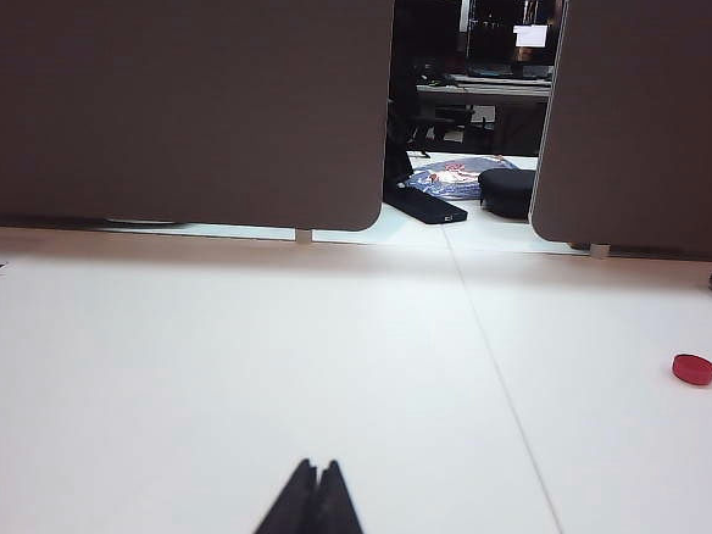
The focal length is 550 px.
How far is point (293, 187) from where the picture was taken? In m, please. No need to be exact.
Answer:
0.71 m
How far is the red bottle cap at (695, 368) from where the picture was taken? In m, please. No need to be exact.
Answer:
0.47 m
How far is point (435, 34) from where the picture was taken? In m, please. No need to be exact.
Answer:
3.23 m
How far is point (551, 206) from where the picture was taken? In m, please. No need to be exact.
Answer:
0.71 m
